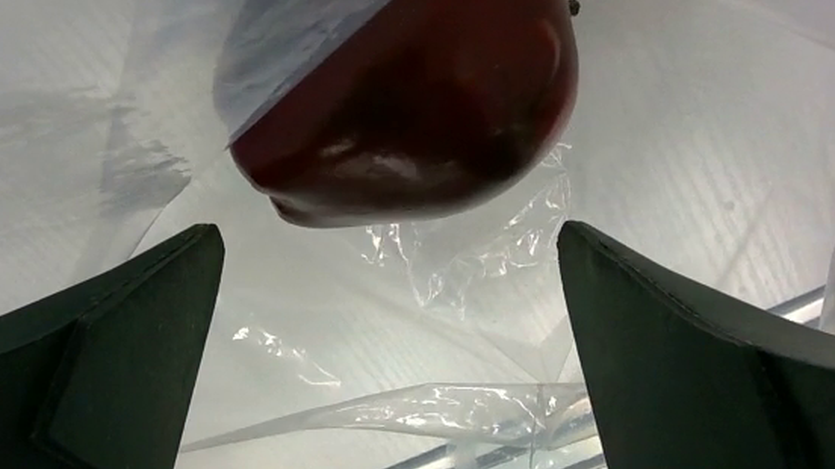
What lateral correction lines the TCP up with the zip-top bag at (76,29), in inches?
3.8 in to the left
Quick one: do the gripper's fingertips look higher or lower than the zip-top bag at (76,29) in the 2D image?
lower
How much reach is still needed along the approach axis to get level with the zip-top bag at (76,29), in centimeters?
6.6 cm
